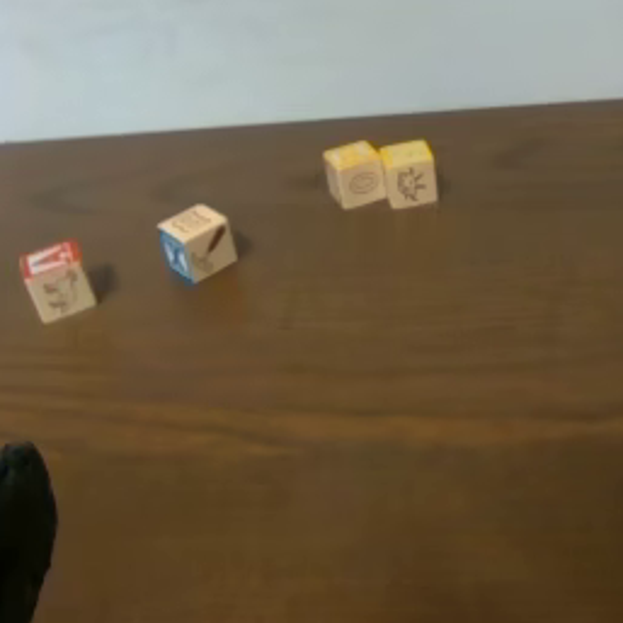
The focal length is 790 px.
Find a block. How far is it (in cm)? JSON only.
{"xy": [197, 231], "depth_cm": 43.2}
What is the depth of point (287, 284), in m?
0.43
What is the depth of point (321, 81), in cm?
60.4
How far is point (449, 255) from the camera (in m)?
0.44
